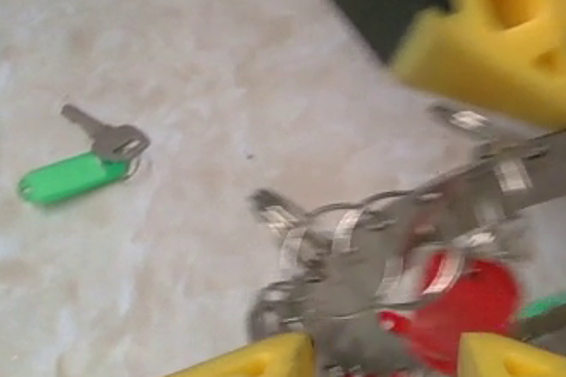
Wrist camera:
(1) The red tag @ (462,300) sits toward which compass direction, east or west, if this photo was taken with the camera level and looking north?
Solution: East
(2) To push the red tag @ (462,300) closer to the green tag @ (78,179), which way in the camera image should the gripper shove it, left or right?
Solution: Left
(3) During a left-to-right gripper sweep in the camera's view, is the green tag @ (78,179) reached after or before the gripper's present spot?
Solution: Before
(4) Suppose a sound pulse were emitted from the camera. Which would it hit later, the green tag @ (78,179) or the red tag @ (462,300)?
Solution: The green tag
